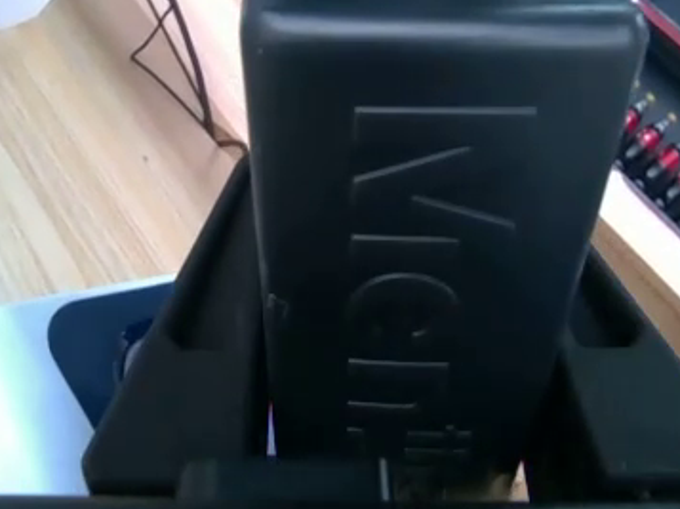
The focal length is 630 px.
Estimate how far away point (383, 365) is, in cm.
7.6
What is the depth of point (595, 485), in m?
0.067
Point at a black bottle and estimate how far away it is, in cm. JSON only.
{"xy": [446, 40], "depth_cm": 5.4}
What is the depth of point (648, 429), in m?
0.069
